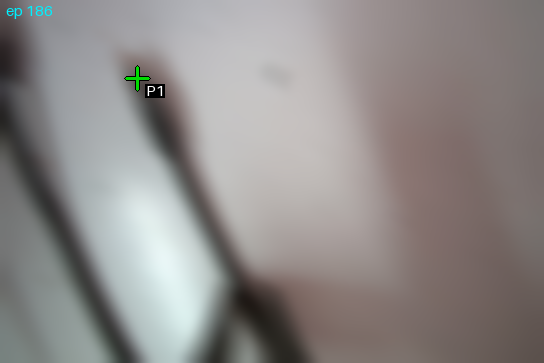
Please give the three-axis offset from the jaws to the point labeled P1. left by 1.9 inches / up by 3.3 inches / forward by 1.7 inches
